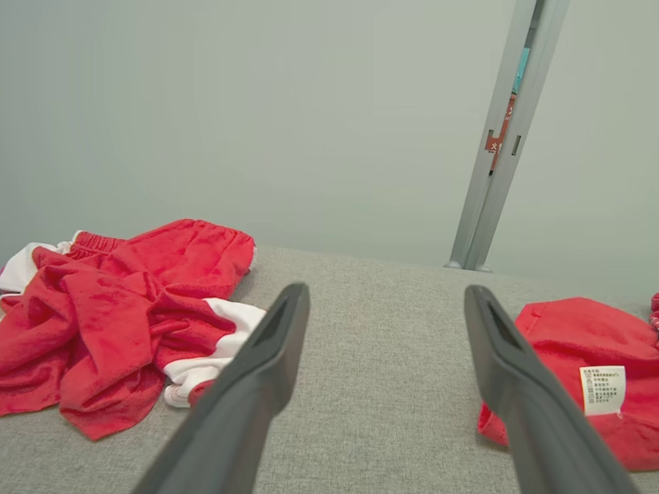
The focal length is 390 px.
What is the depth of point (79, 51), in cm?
61.1
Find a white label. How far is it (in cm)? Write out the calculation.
Position in the image: (604, 379)
Opposite edges: (602, 367), (606, 414)
Span in the image = √((606 - 602)² + (414 - 367)²) = 47 px
Actual span ≈ 2.9 cm
Depth = focal length × actual span / span in the image = 390 × 2.9 / 47 = 24.1 cm
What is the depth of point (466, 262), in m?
0.799
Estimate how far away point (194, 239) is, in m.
0.358
